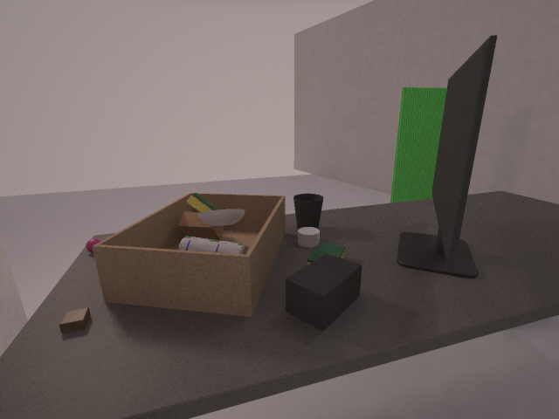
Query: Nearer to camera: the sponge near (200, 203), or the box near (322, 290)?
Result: box
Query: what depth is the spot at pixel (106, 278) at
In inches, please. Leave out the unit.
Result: 22.2
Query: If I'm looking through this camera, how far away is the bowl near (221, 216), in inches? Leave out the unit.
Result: 27.6
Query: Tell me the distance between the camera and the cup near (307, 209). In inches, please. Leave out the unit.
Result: 34.2
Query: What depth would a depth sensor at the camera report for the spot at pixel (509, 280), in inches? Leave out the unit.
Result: 25.2
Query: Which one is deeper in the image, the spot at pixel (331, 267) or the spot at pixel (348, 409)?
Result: spot at pixel (348, 409)
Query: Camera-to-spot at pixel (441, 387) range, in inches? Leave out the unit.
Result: 48.2
